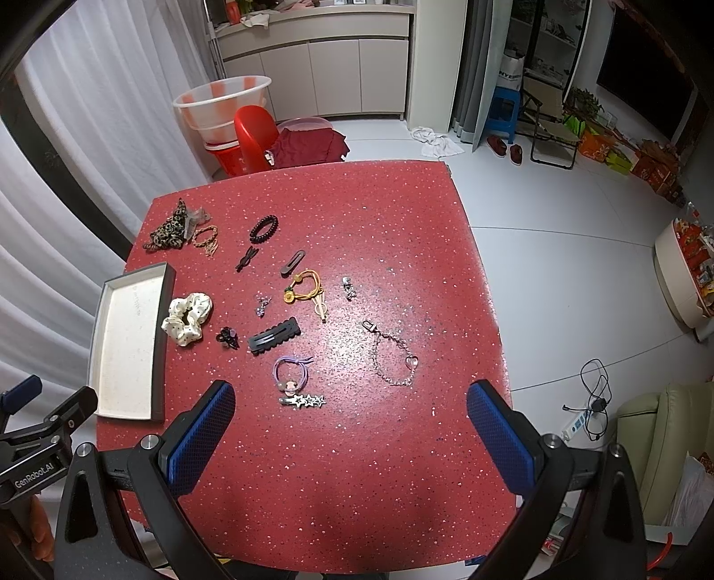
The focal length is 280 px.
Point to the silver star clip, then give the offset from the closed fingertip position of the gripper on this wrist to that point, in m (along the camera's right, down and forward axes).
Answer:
[303,399], offset (-0.064, 0.095, 0.226)

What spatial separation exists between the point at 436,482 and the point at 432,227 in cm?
42.0

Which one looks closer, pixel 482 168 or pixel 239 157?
pixel 239 157

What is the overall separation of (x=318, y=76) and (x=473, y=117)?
38.25 inches

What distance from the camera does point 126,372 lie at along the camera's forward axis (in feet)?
1.245

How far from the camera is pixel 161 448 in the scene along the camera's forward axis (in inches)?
2.43

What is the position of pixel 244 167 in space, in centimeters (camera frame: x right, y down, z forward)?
(-54.2, -70.0, 121.8)

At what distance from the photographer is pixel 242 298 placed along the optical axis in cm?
43.2

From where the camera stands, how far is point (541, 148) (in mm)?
1477

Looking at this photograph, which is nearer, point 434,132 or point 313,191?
point 313,191

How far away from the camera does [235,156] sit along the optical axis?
114.1cm

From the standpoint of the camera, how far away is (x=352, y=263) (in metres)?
0.448

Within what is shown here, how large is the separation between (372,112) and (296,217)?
1549 mm

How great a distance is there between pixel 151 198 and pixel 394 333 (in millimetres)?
961

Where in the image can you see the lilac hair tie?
(290, 371)

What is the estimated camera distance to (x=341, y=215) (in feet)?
1.619

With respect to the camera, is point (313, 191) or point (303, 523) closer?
point (303, 523)

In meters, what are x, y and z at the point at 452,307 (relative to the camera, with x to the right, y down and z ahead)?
(0.160, 0.005, 0.406)

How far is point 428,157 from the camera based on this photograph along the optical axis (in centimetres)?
141.6
